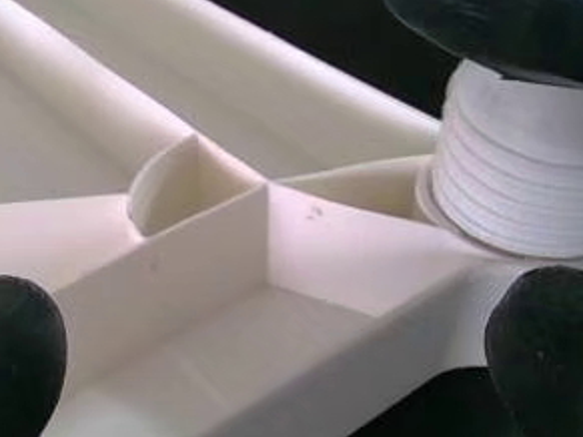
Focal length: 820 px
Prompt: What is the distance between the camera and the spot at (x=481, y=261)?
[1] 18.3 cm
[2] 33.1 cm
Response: [1]

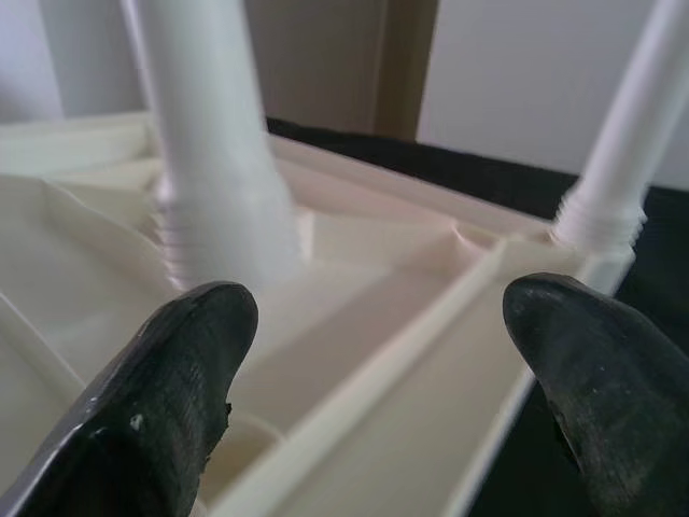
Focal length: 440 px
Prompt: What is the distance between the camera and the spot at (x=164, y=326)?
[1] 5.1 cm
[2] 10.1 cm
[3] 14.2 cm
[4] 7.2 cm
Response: [4]

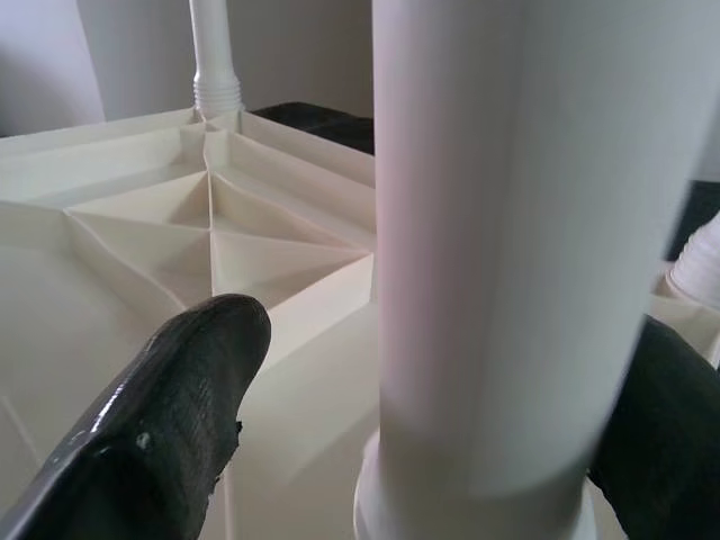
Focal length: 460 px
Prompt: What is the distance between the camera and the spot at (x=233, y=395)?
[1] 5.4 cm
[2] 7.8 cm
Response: [2]

